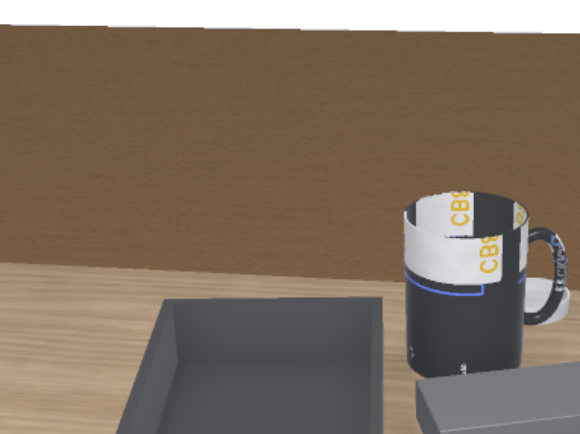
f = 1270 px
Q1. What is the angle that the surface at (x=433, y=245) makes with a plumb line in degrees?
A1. 0

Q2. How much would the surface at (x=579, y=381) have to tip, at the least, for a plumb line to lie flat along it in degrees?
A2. 90

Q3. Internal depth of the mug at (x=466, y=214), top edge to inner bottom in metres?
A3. 0.117

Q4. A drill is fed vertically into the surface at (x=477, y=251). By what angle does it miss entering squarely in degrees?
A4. 90

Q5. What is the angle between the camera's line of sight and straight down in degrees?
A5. 68

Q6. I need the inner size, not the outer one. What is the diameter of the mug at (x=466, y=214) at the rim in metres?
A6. 0.089

